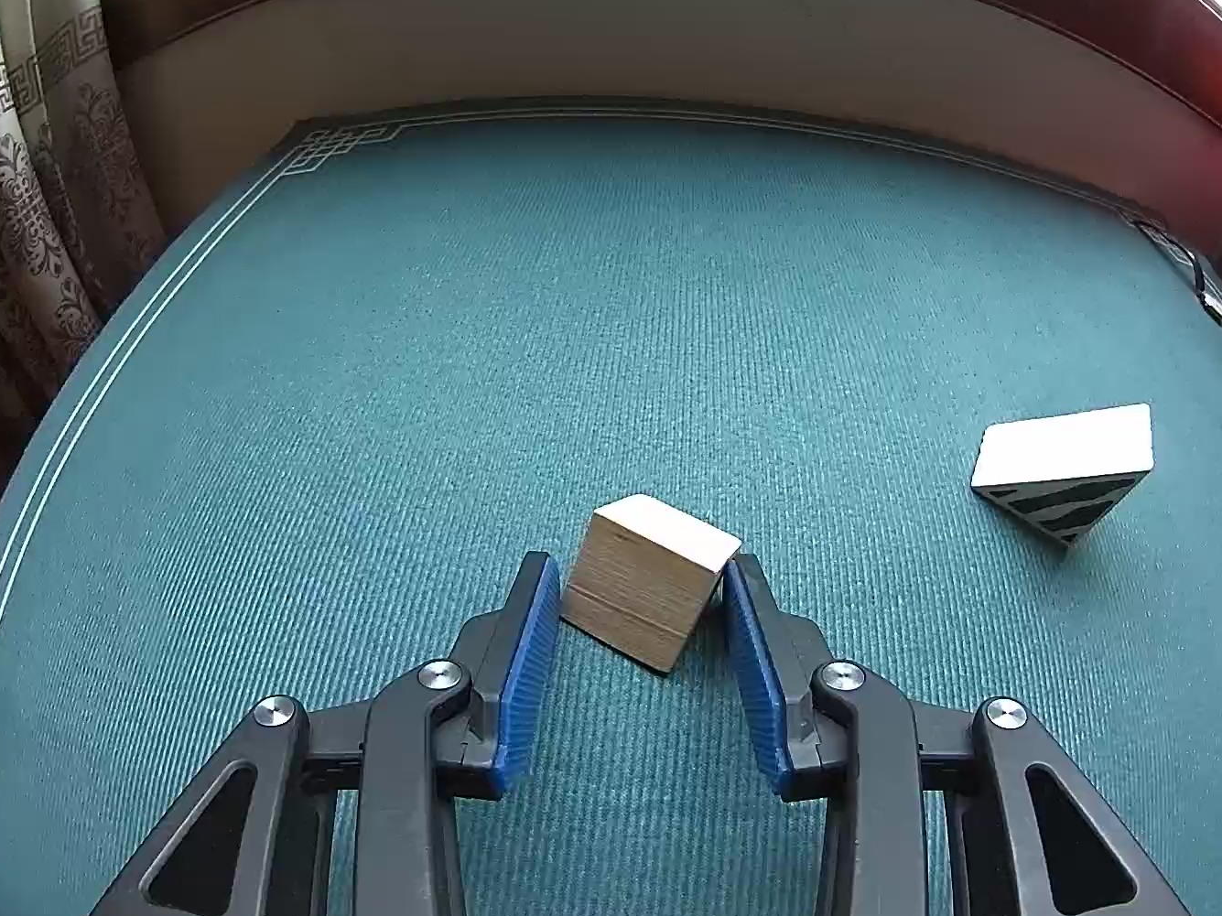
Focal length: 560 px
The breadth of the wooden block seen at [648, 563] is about 3 cm.
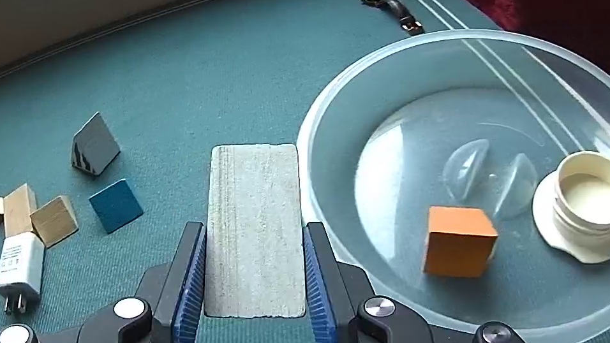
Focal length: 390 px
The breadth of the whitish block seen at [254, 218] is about 3 cm.
